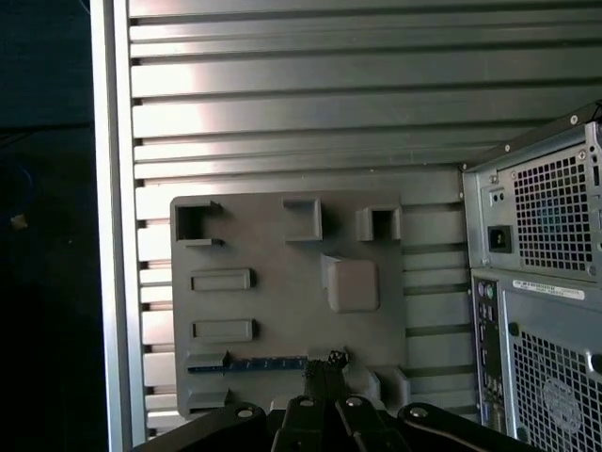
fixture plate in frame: YES
